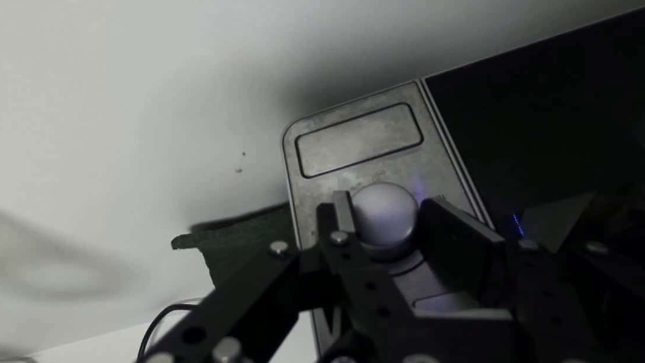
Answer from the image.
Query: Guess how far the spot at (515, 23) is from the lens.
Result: 8.3 inches
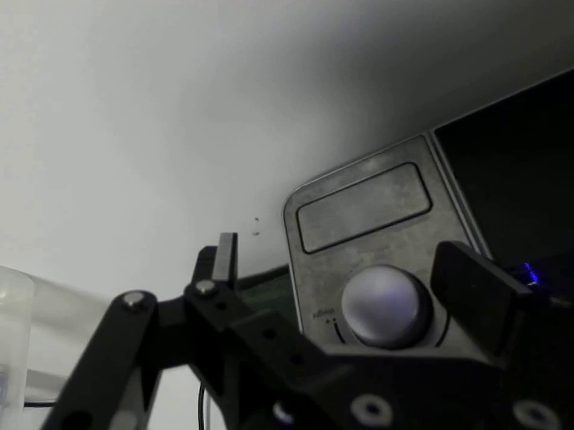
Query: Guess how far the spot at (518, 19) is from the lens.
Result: 6.8 inches
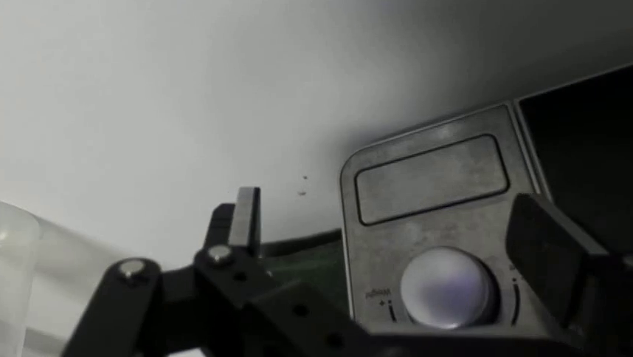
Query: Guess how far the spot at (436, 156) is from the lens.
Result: 8.5 inches
